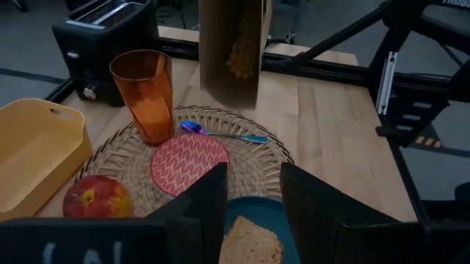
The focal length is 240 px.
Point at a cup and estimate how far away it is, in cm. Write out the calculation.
Position in the image: (141, 67)
Edge pixels: (127, 105), (171, 84)
Apparent size = √((171 − 127)² + (105 − 84)²) = 49 px
Physical size ≈ 7.8 cm
Depth = focal length × physical size / apparent size = 240 × 7.8 / 49 = 38.2 cm
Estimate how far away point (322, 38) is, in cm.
276.9
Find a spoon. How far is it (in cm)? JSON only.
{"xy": [189, 125], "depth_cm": 47.2}
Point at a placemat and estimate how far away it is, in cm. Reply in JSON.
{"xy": [120, 160], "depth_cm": 42.8}
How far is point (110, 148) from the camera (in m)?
0.445
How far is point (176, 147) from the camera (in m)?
0.385
